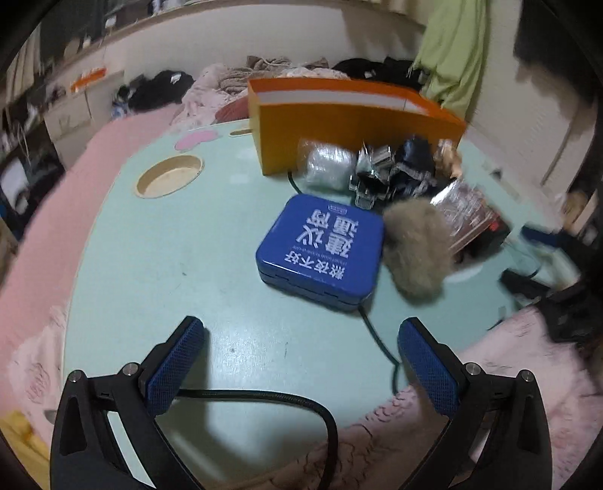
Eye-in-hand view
Query: Is the blue box near (x=321, y=250) too wide to grasp if the fingers open to 6 inches?
Result: no
Query: In camera terms, the target is the blue box near (x=321, y=250): what left/right, up/down and forward/back move should the orange box near (x=348, y=114) make to get there?
Result: 1.1 inches to the left, then 4.6 inches down, then 1.2 inches back
